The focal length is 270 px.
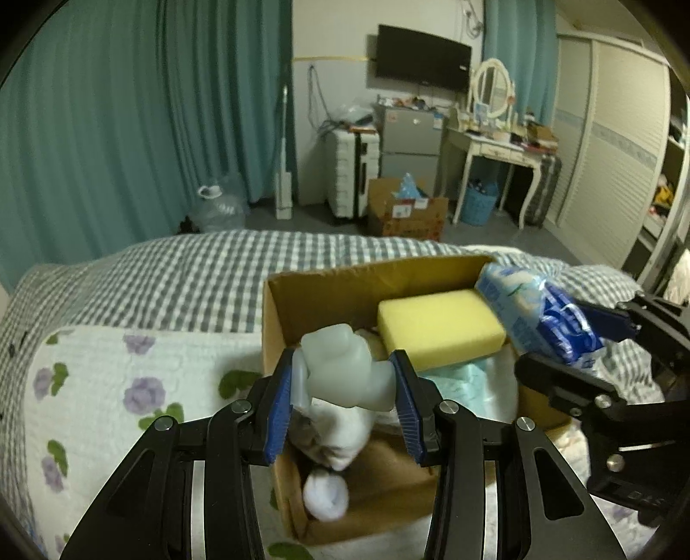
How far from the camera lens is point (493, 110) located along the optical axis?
1499 millimetres

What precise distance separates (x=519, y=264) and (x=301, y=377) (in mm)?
431

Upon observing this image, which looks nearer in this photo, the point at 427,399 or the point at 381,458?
the point at 427,399

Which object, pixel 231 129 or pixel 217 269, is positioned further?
pixel 231 129

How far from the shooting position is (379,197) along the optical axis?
5.069 ft

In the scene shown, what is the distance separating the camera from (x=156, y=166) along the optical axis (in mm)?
1266

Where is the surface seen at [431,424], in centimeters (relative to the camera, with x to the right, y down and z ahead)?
(2.8, 4.2, 7.2)

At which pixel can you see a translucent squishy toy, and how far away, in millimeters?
(340, 370), 96 millimeters

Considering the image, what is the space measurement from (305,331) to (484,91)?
7.438 ft

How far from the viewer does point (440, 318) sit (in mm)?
219

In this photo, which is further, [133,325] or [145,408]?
[133,325]

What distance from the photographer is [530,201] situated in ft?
5.705

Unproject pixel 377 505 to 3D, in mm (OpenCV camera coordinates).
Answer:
(30, 183, 168)

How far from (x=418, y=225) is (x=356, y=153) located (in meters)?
0.561

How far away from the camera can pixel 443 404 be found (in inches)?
3.02

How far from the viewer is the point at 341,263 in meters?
0.364

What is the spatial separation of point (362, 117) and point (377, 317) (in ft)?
4.916

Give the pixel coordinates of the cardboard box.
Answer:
[327, 293]

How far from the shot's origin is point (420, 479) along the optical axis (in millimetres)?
192
